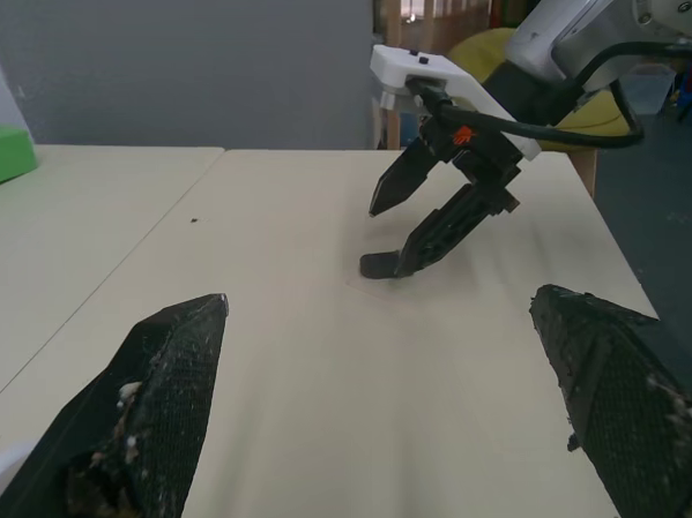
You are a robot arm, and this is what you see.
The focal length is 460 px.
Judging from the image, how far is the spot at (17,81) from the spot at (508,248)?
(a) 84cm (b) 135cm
a
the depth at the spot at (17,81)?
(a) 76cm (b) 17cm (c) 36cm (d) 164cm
a
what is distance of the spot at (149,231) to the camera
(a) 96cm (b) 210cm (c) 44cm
c
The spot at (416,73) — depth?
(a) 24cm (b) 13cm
a
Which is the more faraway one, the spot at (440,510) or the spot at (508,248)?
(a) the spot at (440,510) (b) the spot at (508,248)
b
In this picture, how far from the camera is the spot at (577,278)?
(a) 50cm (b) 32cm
b
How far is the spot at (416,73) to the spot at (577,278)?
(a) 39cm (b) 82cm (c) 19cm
c
